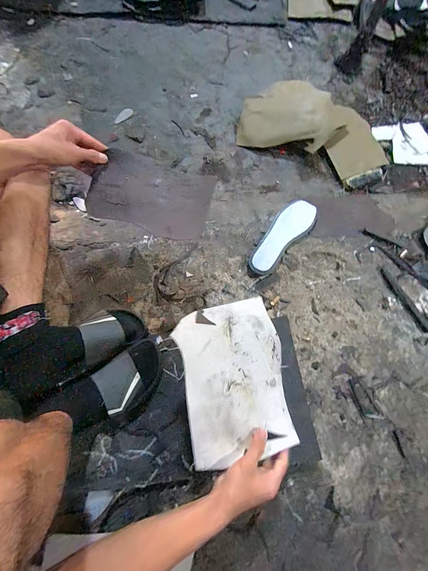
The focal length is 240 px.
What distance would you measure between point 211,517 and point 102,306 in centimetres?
44.7

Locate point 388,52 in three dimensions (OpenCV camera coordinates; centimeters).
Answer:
(63.2, -84.0, 85.2)

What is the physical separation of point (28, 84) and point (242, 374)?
1.12 meters

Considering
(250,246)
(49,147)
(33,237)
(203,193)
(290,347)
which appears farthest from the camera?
(203,193)

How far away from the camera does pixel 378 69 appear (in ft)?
2.78

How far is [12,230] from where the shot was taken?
1.370 ft

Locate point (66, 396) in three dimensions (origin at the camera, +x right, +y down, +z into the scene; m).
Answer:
(-0.273, 0.206, 0.437)

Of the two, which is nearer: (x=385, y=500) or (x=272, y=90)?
(x=385, y=500)

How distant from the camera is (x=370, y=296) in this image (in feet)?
1.94

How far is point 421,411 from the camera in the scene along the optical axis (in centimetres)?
50.9

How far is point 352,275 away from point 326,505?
50.0 cm

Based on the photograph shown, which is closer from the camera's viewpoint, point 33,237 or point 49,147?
point 49,147

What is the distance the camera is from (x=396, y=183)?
0.73m

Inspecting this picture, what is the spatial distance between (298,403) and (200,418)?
0.24 metres

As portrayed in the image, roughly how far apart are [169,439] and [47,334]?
319 millimetres

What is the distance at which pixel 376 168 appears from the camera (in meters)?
0.74

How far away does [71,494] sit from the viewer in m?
0.44

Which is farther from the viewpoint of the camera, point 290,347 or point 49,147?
point 290,347

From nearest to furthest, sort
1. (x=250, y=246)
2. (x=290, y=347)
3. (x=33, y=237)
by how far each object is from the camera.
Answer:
(x=33, y=237) → (x=290, y=347) → (x=250, y=246)

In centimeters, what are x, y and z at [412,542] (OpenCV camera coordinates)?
(37.4, 48.5, 44.6)

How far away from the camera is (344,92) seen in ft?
2.77

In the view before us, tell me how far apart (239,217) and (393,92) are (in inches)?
30.08

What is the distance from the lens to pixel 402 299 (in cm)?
58.3
